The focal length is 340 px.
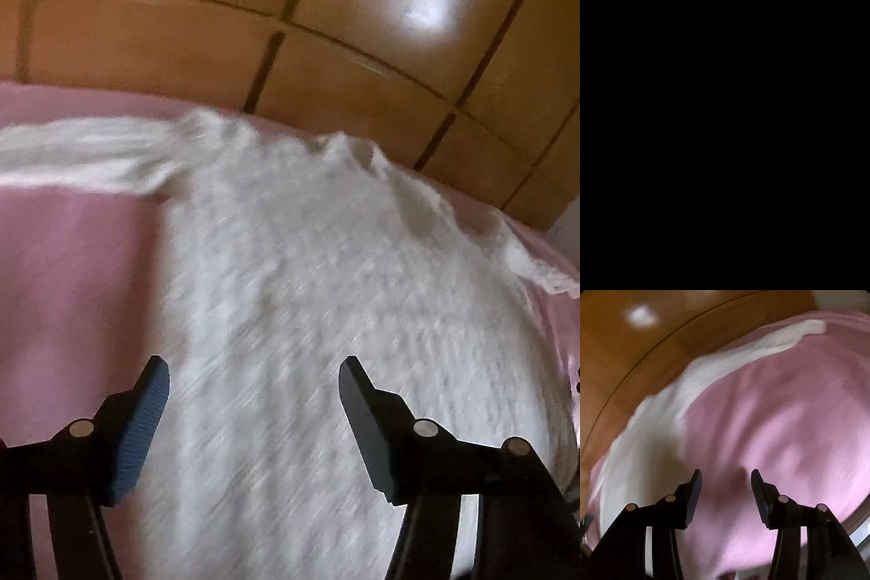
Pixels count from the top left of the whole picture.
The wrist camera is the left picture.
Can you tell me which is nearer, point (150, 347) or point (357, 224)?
point (150, 347)

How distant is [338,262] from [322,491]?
0.540 feet

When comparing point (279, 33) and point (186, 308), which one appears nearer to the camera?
point (186, 308)

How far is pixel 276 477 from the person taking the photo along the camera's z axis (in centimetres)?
14.3

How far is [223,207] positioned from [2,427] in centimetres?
21.2

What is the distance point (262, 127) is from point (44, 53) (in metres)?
0.365

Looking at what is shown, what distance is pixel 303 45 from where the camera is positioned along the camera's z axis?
16.12 inches

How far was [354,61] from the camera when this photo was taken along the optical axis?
442 mm

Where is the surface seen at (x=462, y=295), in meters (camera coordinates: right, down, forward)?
(0.171, 0.007, 0.302)

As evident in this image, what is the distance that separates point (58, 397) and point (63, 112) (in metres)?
0.341

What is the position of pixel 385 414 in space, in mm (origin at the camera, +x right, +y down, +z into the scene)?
(27, 34, 85)

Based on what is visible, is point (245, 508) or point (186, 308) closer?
point (245, 508)

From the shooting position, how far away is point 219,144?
311 millimetres

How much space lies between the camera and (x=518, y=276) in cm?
44.8

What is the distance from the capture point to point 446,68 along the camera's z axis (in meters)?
0.461

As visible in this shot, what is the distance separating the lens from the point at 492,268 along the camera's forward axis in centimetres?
39.3

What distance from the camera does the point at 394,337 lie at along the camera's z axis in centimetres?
22.7

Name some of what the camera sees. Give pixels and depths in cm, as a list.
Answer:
- white sweater (338, 297): 23.1 cm
